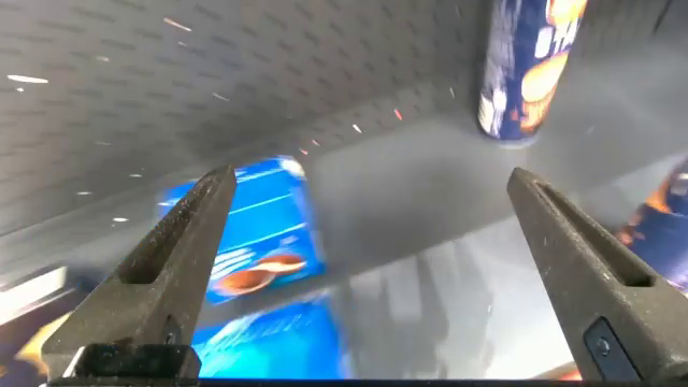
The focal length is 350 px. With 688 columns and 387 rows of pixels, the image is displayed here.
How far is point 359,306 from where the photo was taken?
0.309 meters

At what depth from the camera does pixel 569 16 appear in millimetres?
272

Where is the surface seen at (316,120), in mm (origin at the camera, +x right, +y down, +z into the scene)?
(-31, -84, 381)

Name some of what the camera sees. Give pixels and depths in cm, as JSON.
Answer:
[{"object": "blue box", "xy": [258, 237], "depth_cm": 26.7}, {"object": "chip can", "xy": [527, 65], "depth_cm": 30.7}]

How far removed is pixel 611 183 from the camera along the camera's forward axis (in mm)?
336

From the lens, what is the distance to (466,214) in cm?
34.5

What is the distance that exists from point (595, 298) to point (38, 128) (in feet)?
1.356

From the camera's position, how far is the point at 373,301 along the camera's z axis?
310 millimetres

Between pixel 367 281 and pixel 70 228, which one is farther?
pixel 70 228

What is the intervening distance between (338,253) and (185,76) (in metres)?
0.214

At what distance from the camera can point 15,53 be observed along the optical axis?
10.30 inches

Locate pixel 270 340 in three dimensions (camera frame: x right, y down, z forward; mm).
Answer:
(-46, 88, 215)

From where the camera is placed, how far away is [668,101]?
0.384 m

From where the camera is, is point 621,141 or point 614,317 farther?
point 621,141

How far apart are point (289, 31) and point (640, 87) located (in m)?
0.403

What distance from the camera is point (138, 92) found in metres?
0.310

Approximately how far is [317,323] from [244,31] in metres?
0.239
